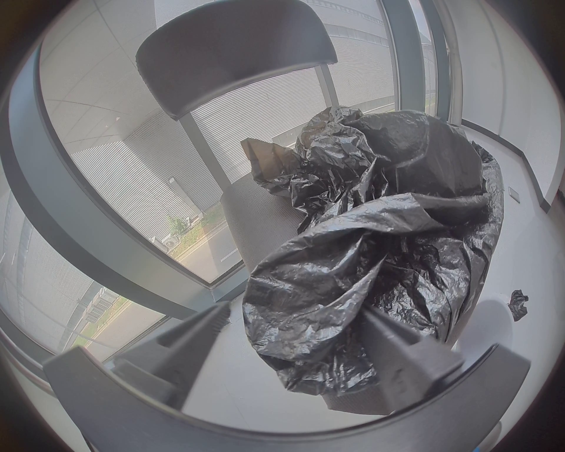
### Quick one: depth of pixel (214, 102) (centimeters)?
Approximately 22.4 centimeters

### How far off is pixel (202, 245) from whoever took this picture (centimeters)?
Approximately 47.8 centimeters

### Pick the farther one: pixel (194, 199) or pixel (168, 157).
Pixel (194, 199)

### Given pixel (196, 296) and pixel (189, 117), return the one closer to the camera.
Pixel (189, 117)

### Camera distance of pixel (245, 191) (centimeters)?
Approximately 25.9 centimeters

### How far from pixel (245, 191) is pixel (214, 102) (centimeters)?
Approximately 18.9 centimeters

